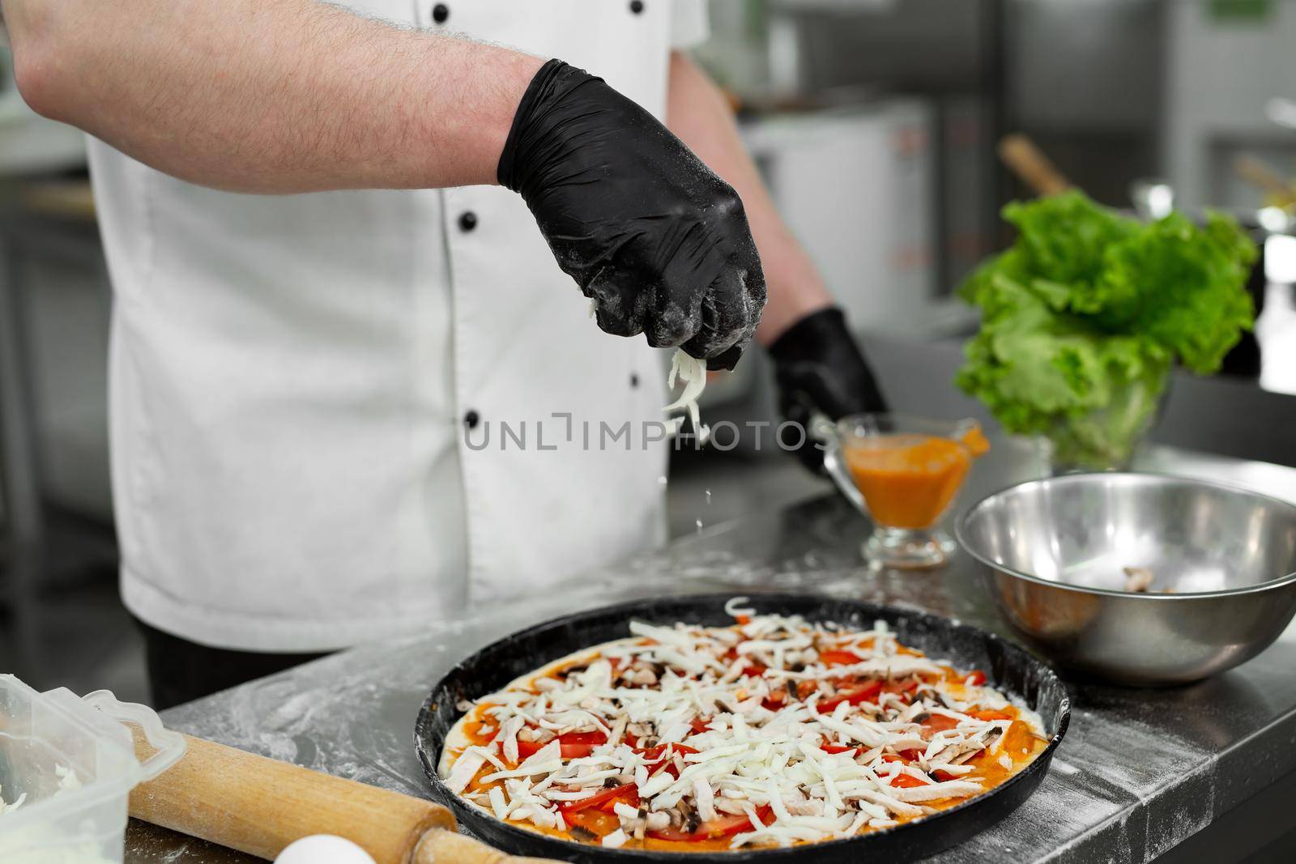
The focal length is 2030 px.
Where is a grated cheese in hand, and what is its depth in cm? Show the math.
Location: (692, 388)
Edge pixels: (682, 349), (700, 438)
Apparent size = √((700 − 682)² + (438 − 349)²) = 91 px
True size ≈ 4.9 cm
Depth = focal length × true size / apparent size = 2030 × 4.9 / 91 = 109.3 cm
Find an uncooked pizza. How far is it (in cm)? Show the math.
Location: (735, 738)
Edge pixels: (445, 754), (1036, 723)
Apparent size = √((1036 − 445)² + (754 − 723)²) = 592 px
True size ≈ 30.4 cm
Depth = focal length × true size / apparent size = 2030 × 30.4 / 592 = 104.2 cm
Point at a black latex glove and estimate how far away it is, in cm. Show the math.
Location: (635, 218)
Edge pixels: (526, 88), (742, 352)
Apparent size = √((742 − 526)² + (352 − 88)²) = 341 px
True size ≈ 17.3 cm
Depth = focal length × true size / apparent size = 2030 × 17.3 / 341 = 103.0 cm
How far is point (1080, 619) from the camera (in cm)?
107.6
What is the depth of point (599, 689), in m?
1.097
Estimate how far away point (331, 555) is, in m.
1.290
